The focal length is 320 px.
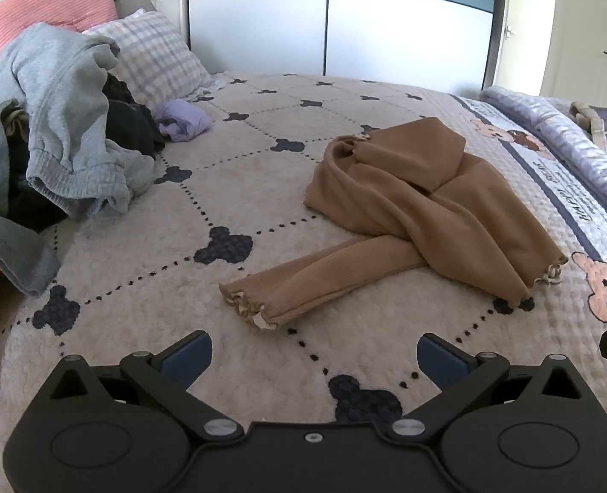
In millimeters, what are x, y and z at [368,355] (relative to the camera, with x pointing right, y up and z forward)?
(51, -85, 237)

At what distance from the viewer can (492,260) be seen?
271 mm

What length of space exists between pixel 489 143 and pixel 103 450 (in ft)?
2.706

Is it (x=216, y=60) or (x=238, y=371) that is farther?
(x=216, y=60)

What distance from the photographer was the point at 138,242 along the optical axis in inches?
13.44

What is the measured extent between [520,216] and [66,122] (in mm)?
534

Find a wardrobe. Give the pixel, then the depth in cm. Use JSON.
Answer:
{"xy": [327, 15], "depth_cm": 132.6}

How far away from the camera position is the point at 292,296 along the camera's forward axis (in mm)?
236

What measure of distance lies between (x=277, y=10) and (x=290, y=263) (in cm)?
164.2

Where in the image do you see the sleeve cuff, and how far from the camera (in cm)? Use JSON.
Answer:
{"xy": [250, 307], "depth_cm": 23.6}

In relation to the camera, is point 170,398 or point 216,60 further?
point 216,60

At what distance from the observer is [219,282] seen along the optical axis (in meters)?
0.293

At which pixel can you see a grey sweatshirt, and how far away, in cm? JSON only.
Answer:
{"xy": [67, 118], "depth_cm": 27.7}

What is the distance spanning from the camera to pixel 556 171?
56.7cm

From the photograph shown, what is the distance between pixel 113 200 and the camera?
1.262 feet

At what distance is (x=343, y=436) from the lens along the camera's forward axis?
0.056 m

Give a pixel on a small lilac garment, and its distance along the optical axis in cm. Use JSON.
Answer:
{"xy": [184, 122], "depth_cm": 58.4}

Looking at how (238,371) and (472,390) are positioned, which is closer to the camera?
(472,390)

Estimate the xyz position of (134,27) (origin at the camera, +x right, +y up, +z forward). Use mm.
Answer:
(-469, 606, 633)

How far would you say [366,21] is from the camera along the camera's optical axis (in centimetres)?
131.0

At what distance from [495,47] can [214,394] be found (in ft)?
6.225
